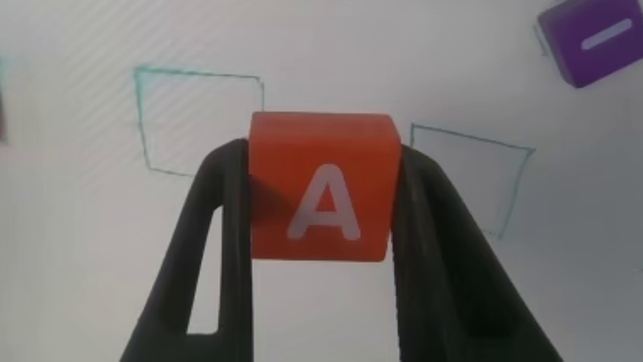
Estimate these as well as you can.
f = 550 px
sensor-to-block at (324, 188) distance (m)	0.111
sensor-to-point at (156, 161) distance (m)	0.251
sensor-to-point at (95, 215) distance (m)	0.264
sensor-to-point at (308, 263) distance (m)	0.269
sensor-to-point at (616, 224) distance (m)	0.254
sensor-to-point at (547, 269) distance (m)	0.265
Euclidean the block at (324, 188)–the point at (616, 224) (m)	0.194
